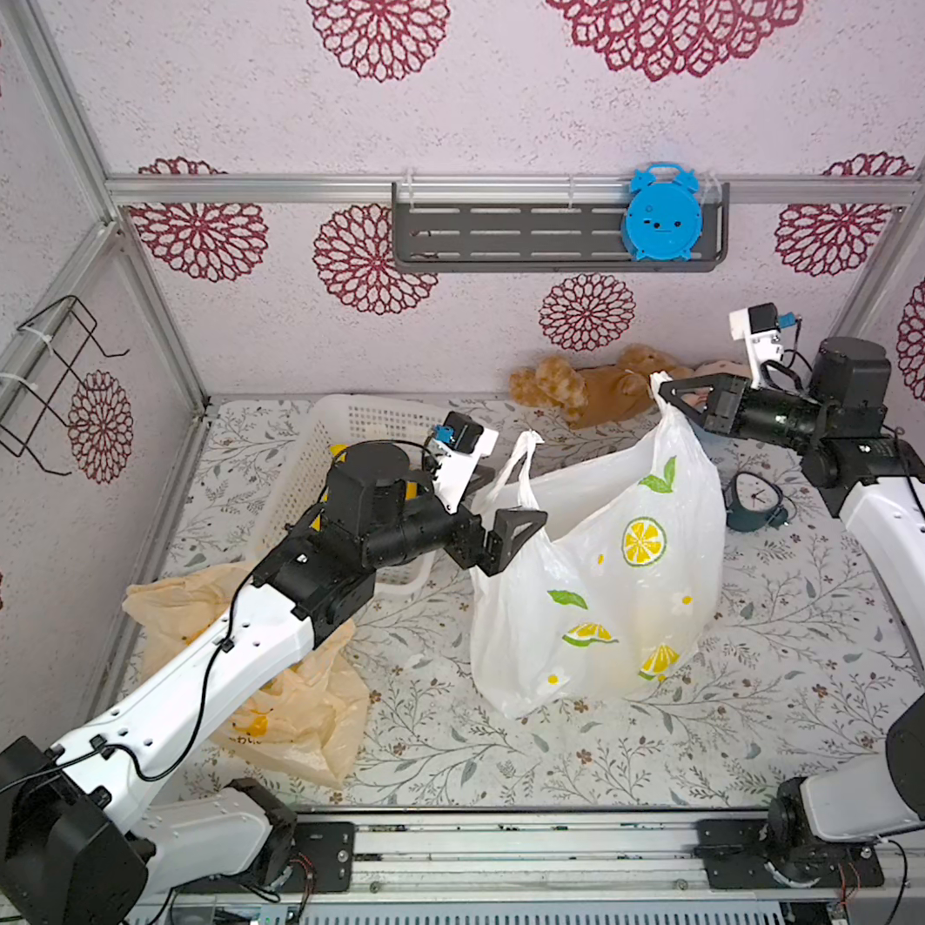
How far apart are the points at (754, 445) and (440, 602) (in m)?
0.64
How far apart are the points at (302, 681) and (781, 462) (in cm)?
87.4
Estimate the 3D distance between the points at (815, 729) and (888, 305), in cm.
69.3
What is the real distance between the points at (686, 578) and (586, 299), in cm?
54.1
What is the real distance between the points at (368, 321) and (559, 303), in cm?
34.0
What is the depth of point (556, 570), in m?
0.70
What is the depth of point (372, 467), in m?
0.55
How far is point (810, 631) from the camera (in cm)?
94.1
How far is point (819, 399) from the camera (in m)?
0.64
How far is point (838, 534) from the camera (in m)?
1.05
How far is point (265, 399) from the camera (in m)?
1.25
